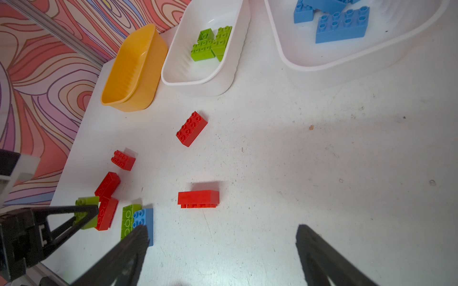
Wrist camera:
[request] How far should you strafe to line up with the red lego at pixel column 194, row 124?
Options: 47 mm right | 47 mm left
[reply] 47 mm left
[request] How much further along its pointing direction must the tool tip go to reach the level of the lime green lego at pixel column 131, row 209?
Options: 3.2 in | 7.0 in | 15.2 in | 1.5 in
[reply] 7.0 in
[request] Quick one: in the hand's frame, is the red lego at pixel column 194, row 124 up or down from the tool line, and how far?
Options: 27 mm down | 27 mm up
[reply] 27 mm down
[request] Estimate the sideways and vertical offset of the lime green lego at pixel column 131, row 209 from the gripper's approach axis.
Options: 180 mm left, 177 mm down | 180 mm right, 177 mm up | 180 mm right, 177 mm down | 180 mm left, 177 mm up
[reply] 180 mm left, 177 mm down
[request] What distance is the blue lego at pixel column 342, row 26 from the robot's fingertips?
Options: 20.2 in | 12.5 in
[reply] 12.5 in
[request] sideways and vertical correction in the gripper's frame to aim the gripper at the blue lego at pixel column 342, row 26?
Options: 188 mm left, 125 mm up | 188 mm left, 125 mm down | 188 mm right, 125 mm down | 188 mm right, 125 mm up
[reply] 188 mm right, 125 mm up
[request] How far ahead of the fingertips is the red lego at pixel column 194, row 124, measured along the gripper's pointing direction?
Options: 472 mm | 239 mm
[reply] 239 mm
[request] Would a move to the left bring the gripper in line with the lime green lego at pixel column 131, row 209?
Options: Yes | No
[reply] Yes
